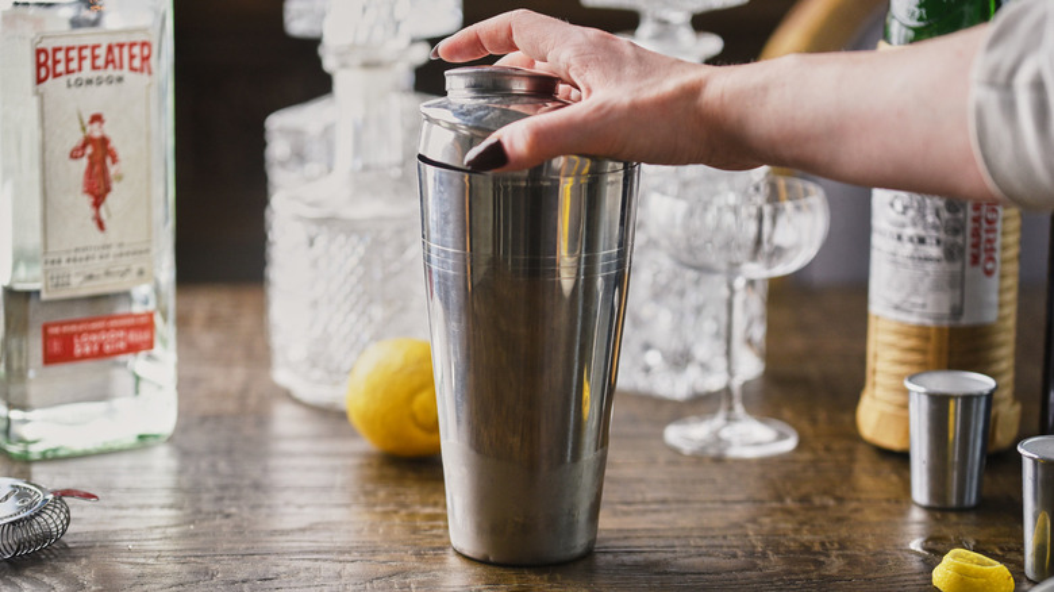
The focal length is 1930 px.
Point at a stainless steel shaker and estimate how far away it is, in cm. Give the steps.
Position in the image: (523, 322)
Edges: (507, 70), (535, 561)
Size in pixels = √((535 − 507)² + (561 − 70)²) = 492 px
Real size ≈ 21.4 cm
Distance = focal length × real size ÷ size in pixels = 1930 × 21.4 ÷ 492 = 83.9 cm
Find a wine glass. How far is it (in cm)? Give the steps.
Position in the image: (739, 258)
Edges: (726, 456), (747, 172)
Size in pixels = √((747 − 726)² + (456 − 172)²) = 285 px
Real size ≈ 15.3 cm
Distance = focal length × real size ÷ size in pixels = 1930 × 15.3 ÷ 285 = 103.6 cm
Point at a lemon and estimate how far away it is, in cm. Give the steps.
Position in the image: (395, 398)
Edges: (384, 341), (407, 456)
Size in pixels = √((407 − 384)² + (456 − 341)²) = 117 px
Real size ≈ 6.1 cm
Distance = focal length × real size ÷ size in pixels = 1930 × 6.1 ÷ 117 = 100.6 cm
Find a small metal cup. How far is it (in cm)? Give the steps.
Position in the image: (949, 437)
Edges: (945, 507), (951, 371)
Size in pixels = √((951 − 945)² + (507 − 371)²) = 136 px
Real size ≈ 6.7 cm
Distance = focal length × real size ÷ size in pixels = 1930 × 6.7 ÷ 136 = 95.1 cm
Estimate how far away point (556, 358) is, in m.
0.842
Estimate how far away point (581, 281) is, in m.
0.834
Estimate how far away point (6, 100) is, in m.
0.973
